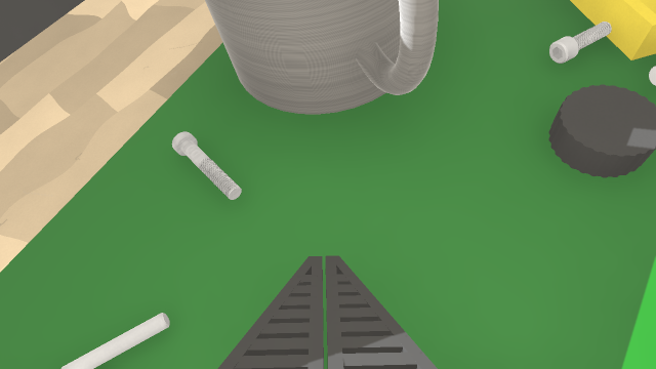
* **lateral gap from the fingertips to the cap:** right: 0.09 m
* **axial distance tip to the bolt at 205,164:** 0.04 m
* **finger-to-point 251,2 gap:** 0.09 m
